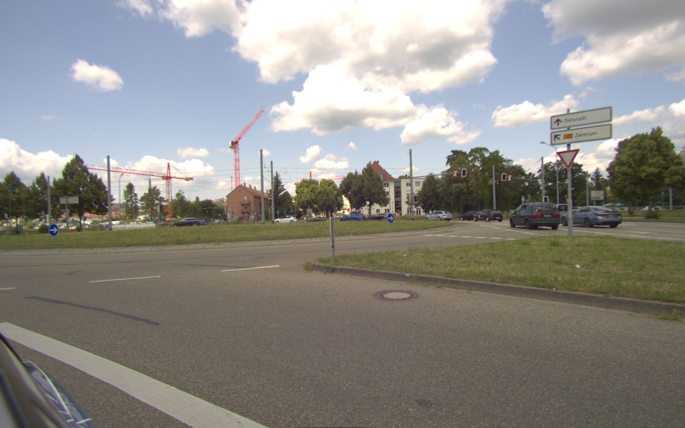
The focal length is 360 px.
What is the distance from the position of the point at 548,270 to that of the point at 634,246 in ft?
16.3

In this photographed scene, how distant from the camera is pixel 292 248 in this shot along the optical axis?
1415cm

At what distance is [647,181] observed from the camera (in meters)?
37.4

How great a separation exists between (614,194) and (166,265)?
193 ft

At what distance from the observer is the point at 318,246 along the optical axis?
14603 mm

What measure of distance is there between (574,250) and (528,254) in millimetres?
1722

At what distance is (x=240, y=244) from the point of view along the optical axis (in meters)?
15.9

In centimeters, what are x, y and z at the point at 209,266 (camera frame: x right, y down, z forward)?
(-360, 149, 1007)

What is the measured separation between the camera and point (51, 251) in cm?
1600

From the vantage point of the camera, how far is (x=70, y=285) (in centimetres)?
766

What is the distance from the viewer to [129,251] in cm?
1477

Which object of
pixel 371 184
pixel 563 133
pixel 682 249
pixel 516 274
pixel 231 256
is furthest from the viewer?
pixel 371 184

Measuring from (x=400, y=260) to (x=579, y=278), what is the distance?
3.62 meters

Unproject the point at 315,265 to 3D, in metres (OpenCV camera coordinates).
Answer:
(-0.53, 1.23, 8.60)

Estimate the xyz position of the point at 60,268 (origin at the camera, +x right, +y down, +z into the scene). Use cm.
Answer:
(-833, 164, 1073)

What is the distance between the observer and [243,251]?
1349 cm

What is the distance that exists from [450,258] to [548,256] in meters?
2.05

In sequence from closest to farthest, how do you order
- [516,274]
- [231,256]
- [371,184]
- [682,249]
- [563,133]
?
1. [516,274]
2. [682,249]
3. [231,256]
4. [563,133]
5. [371,184]

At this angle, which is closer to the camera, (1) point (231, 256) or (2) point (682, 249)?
(2) point (682, 249)

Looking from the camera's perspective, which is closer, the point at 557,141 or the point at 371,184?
the point at 557,141

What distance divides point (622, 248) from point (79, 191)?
8578 cm

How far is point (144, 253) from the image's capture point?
47.3 feet

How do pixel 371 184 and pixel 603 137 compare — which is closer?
pixel 603 137
